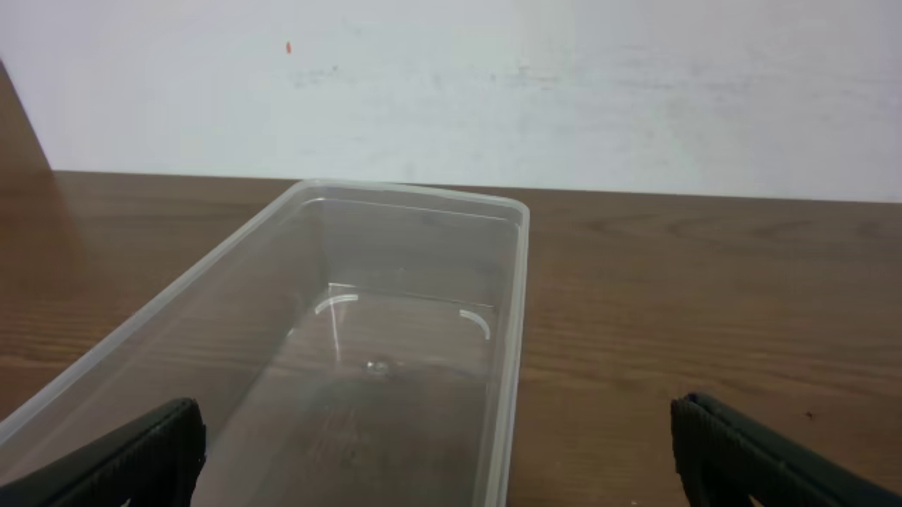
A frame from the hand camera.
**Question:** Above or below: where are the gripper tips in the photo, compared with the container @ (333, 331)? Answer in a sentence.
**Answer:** The gripper tips appear below the container @ (333, 331) in the photo.

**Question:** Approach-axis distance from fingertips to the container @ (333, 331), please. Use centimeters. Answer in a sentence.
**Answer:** Looking down the gripper's axis, the fingertips are behind the container @ (333, 331) by 22.9 centimeters.

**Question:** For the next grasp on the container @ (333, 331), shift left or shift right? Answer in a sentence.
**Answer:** To center on the container @ (333, 331), the arm must translate left.

